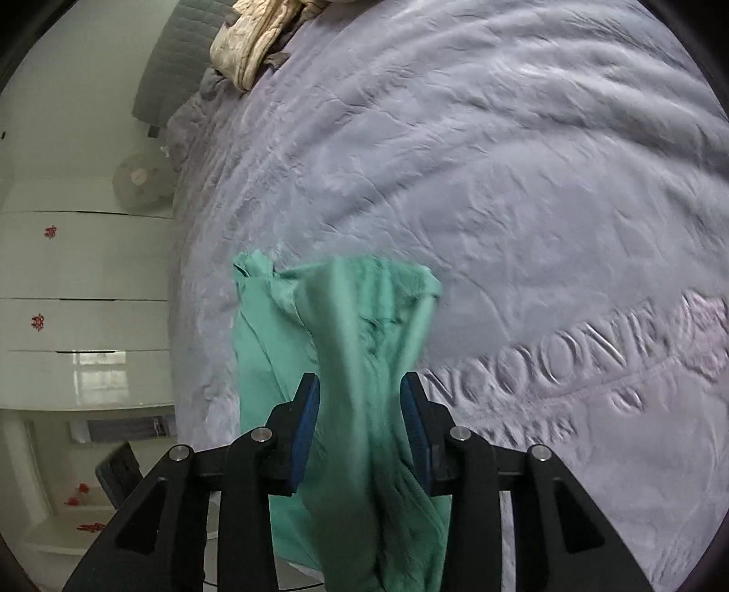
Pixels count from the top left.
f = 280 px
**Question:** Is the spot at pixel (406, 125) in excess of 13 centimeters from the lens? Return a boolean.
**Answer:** True

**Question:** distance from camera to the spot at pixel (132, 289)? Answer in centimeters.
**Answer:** 156.7 centimeters

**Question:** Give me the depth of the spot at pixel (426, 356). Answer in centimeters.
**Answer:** 17.2 centimeters

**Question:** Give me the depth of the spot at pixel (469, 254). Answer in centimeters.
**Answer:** 15.3 centimeters

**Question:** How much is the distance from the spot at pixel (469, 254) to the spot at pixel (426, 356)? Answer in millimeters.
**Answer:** 69 millimeters

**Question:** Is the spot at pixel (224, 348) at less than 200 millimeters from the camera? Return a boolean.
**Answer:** False

